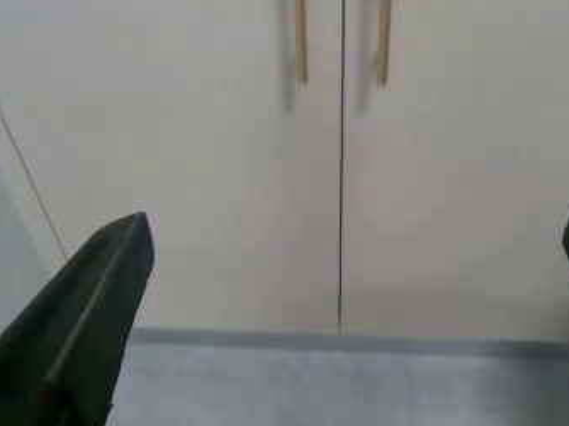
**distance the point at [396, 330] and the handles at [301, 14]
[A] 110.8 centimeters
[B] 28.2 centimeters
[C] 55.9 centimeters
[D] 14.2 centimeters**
C

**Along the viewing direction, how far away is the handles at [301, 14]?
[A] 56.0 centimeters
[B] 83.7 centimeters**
A

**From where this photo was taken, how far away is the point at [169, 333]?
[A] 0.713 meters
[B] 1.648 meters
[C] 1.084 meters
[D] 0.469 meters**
C

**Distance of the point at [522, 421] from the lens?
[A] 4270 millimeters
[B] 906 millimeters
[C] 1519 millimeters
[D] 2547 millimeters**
B

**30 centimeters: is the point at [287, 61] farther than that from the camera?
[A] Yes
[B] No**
A

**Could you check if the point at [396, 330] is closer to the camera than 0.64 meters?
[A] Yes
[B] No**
B

